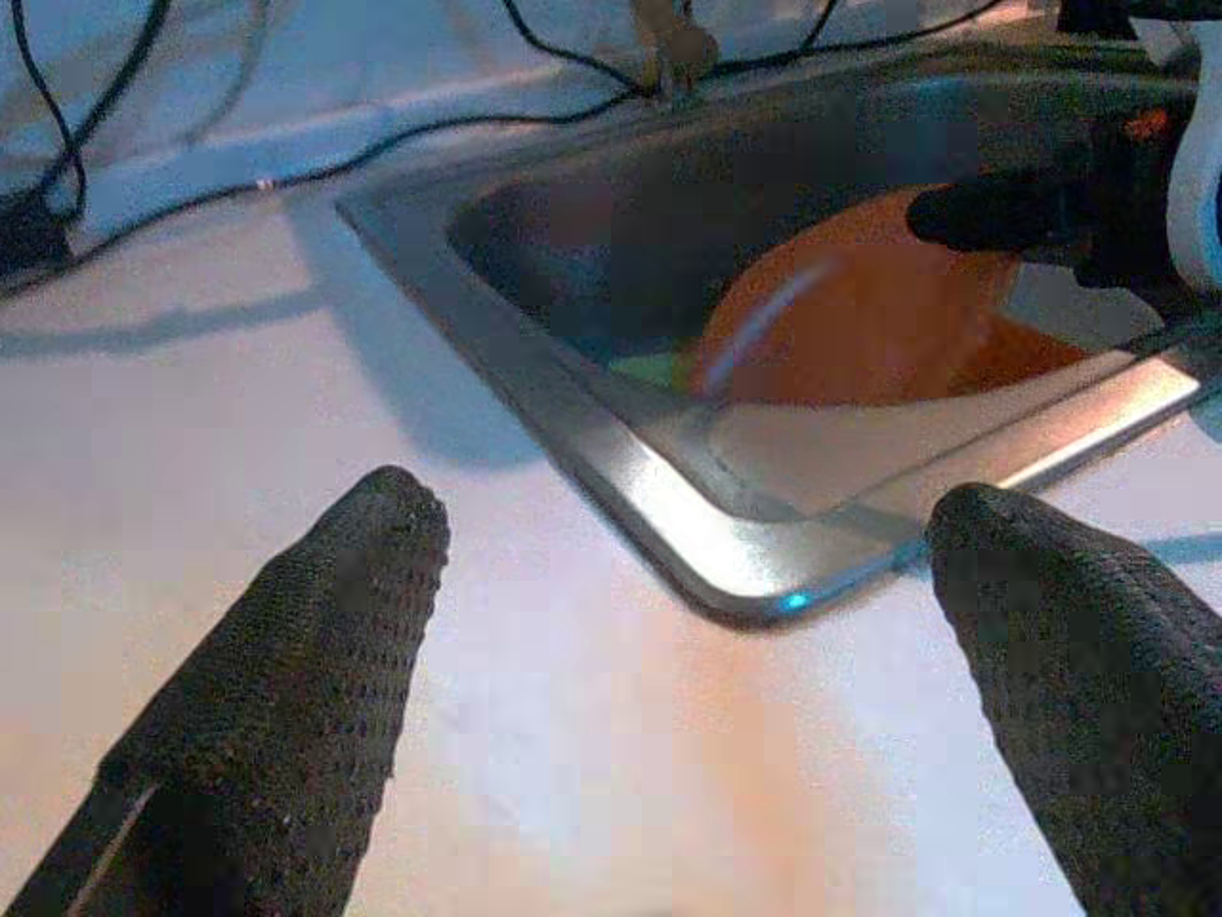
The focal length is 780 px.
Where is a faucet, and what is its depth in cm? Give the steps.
Pixel: (684, 48)
Edges: (656, 52), (708, 34)
Size in pixels = √((708 - 656)² + (52 - 34)²) = 55 px
Actual size ≈ 3.6 cm
Distance from the camera = focal length × actual size / size in pixels = 780 × 3.6 / 55 = 51.1 cm
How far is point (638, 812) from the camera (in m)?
0.138
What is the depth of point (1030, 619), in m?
0.079
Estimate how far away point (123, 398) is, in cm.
28.4
